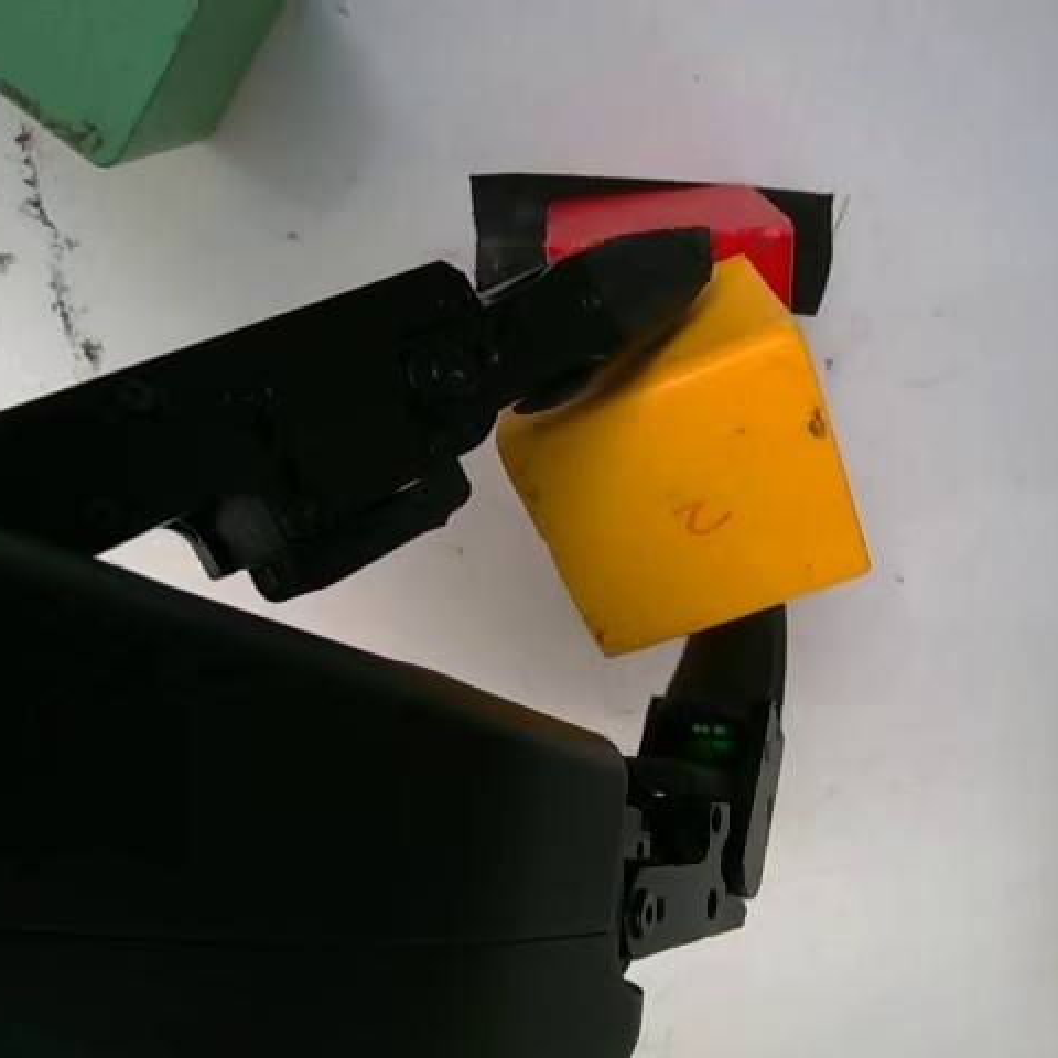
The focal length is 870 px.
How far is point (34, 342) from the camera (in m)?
0.226
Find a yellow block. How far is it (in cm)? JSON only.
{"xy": [688, 494], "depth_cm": 13.1}
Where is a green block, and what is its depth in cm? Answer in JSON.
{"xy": [128, 78], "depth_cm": 14.9}
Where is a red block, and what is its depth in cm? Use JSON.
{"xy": [746, 225], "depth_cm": 16.4}
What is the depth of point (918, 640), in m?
0.273
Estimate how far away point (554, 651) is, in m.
0.276
